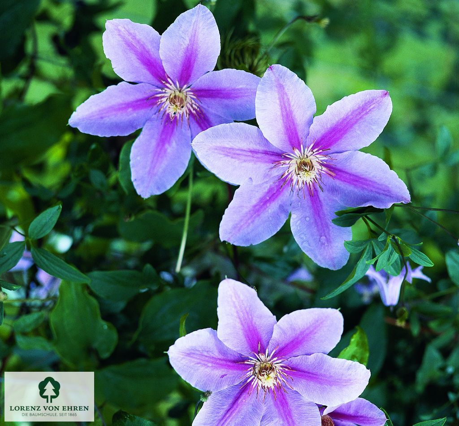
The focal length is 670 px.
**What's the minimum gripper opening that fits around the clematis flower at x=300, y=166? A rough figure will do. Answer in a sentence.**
Width-wise, the clematis flower at x=300, y=166 comes in at 5 inches.

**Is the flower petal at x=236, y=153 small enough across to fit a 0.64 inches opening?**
No

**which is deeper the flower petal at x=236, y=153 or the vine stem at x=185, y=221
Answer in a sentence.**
Checking the flower petal at x=236, y=153 against the vine stem at x=185, y=221, the farther from the camera turns out to be the vine stem.

